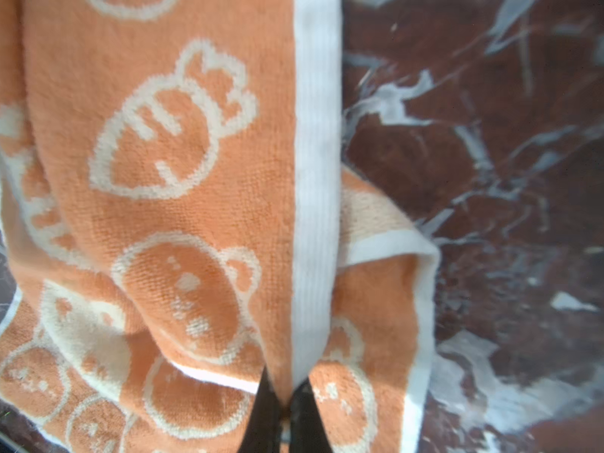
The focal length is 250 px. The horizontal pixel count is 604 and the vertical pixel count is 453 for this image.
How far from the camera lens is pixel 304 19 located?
0.233 feet

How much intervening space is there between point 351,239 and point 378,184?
0.020m

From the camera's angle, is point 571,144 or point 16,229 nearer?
point 571,144

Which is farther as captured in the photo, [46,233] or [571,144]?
[46,233]

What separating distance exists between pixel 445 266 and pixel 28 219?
0.153 meters

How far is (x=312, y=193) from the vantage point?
7.3cm

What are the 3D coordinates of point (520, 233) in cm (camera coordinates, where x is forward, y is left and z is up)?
(7.7, -6.1, -0.2)

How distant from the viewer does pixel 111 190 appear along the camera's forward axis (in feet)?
0.263

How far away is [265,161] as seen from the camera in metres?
0.075

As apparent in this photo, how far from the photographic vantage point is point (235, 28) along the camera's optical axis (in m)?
0.073

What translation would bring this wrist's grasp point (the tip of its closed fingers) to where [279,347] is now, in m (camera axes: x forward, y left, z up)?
(-0.018, -0.002, 0.017)

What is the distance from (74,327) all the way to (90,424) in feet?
0.235

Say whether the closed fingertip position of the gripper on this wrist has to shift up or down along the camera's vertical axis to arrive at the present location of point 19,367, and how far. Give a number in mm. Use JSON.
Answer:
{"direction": "down", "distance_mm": 30}

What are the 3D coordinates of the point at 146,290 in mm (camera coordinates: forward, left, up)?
(83, 54, -21)

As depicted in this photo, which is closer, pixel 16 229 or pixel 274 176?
pixel 274 176

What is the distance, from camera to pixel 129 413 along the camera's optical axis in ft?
0.431

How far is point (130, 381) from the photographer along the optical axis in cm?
10.9

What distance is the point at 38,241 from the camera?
3.72 inches

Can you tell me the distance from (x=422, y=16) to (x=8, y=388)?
27.0cm

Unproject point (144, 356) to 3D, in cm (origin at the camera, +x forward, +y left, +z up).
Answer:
(11.4, 7.4, -5.7)

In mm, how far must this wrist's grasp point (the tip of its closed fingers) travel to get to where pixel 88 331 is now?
92

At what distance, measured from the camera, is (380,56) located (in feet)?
0.241

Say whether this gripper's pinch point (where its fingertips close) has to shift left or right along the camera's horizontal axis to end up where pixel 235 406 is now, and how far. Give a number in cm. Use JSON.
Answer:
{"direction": "left", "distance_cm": 2.1}

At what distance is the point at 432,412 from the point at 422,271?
0.183 ft

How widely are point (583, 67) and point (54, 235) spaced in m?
0.168
